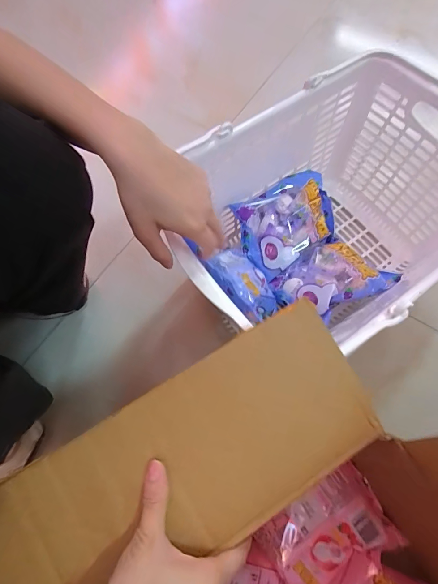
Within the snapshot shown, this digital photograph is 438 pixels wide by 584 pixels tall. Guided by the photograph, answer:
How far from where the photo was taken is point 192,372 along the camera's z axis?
302 mm

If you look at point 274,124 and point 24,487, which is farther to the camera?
point 274,124

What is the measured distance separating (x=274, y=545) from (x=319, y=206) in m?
0.494

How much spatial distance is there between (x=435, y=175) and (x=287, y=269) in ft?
0.856

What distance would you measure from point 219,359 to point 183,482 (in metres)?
0.108

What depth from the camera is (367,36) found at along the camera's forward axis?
922 mm

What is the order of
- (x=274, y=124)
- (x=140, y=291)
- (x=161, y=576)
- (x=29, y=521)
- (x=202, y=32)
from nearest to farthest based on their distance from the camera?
(x=161, y=576)
(x=29, y=521)
(x=274, y=124)
(x=140, y=291)
(x=202, y=32)

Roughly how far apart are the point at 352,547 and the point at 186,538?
0.262m

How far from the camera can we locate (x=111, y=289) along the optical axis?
2.053 feet

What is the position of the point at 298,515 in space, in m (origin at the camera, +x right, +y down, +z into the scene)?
(0.100, 0.282, 0.415)

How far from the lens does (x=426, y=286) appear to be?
342 millimetres

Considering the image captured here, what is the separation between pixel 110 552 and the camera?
265 millimetres

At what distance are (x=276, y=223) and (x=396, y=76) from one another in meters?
0.264

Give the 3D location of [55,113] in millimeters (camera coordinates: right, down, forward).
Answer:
(-140, -152, 280)

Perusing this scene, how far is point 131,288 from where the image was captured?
0.622 metres

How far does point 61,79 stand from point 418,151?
0.492 meters

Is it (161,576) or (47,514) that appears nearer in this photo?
(161,576)

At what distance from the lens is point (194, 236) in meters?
0.317

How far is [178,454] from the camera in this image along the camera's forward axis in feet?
0.941

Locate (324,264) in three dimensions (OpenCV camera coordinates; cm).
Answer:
(17.5, -4.6, 54.1)

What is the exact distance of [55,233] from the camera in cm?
30.2

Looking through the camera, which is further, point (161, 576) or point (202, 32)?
point (202, 32)

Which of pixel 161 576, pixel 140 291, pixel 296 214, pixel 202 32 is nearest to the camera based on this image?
pixel 161 576
